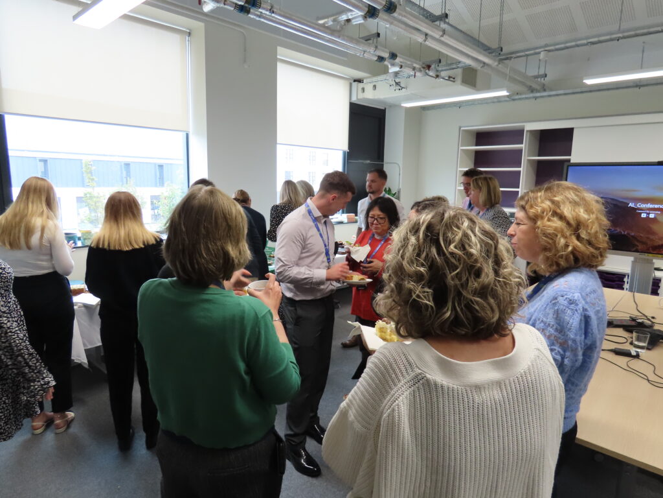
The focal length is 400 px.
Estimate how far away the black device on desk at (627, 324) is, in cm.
238.7
